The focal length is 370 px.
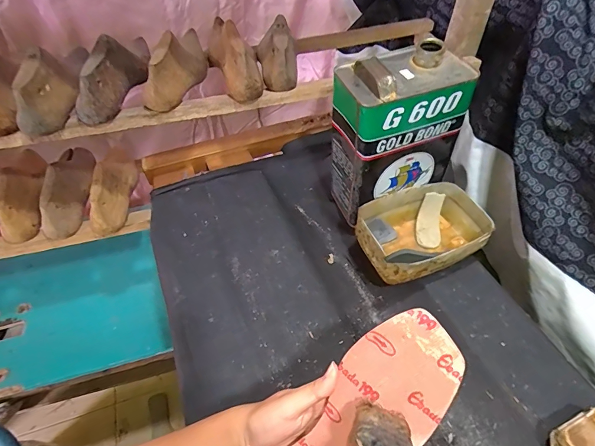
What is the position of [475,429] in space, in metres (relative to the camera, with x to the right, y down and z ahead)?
(0.213, 0.247, 0.444)

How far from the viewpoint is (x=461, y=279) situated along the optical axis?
0.545 m

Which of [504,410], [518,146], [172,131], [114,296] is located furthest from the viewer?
[172,131]

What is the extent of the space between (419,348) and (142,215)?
1.761 ft

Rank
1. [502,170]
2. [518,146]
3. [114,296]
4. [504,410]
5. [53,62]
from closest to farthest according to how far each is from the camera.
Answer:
1. [504,410]
2. [53,62]
3. [518,146]
4. [502,170]
5. [114,296]

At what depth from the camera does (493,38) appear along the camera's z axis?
25.95 inches

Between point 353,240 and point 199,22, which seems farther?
point 199,22

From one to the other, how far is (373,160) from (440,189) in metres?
0.151

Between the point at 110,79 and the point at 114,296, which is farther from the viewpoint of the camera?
the point at 114,296

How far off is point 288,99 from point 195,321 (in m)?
0.362

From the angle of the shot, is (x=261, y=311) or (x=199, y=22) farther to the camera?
(x=199, y=22)

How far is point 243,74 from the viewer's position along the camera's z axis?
52.2cm

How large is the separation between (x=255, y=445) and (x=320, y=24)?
990 mm

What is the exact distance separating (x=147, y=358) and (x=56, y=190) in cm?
36.9

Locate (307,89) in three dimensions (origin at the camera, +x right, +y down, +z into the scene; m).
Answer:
(0.016, -0.210, 0.583)

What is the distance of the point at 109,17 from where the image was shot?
79.3 centimetres

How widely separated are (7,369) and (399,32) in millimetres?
1008

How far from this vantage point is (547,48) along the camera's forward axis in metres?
0.538

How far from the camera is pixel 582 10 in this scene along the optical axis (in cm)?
50.3

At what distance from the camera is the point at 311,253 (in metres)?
0.602

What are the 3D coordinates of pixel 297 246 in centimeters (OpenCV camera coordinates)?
(0.0, 3.9, 60.1)

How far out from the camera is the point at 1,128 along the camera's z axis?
0.485 metres

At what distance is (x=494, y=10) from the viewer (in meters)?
0.629
